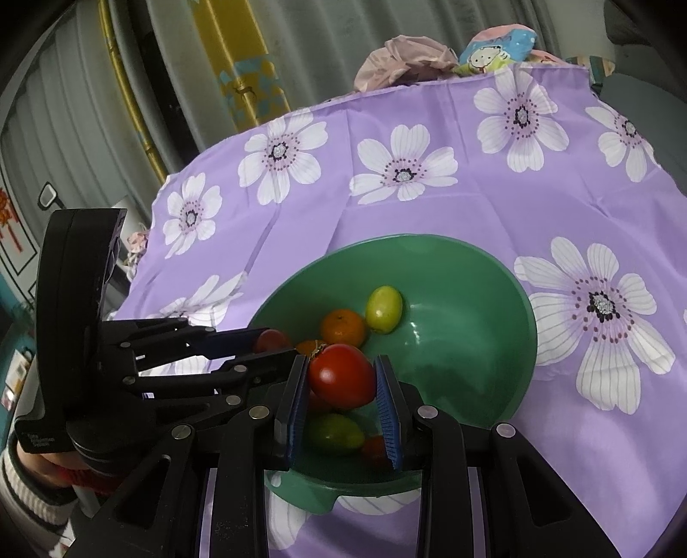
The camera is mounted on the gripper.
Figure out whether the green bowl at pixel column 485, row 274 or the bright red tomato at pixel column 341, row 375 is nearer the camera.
bright red tomato

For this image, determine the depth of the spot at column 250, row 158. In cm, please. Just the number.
58.2

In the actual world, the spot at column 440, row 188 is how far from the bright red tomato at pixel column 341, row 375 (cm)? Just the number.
45.2

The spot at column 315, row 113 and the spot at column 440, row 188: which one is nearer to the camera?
spot at column 440, row 188

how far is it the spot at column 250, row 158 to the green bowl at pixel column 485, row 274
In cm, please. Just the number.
62.5

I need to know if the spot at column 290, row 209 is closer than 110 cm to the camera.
yep

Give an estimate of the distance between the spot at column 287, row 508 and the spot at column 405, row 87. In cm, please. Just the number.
66.7

